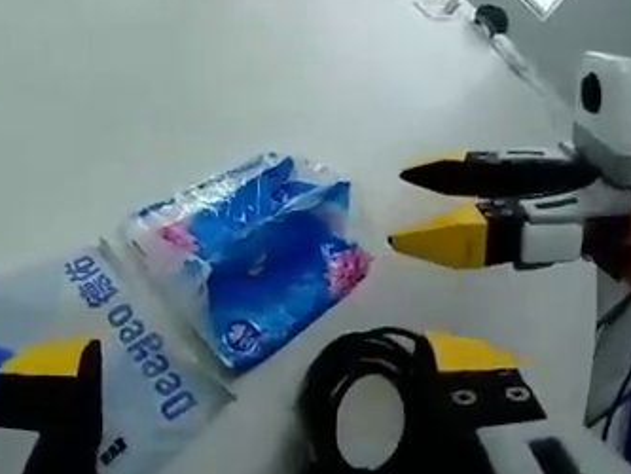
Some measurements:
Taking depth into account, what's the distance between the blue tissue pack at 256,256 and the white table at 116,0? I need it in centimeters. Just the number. 27.7
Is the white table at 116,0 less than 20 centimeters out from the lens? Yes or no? No
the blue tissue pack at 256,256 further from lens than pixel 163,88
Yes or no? No
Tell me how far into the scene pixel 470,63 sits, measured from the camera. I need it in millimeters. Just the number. 734
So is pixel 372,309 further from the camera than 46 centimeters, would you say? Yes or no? No
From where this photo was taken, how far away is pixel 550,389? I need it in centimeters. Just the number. 35.0
